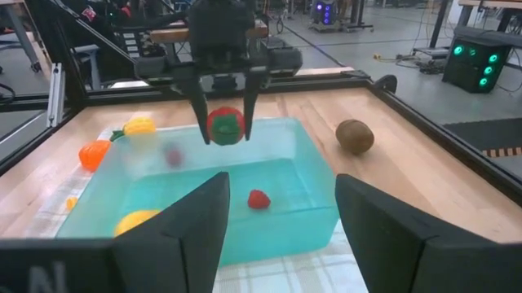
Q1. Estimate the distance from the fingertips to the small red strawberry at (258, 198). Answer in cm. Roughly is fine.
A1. 21

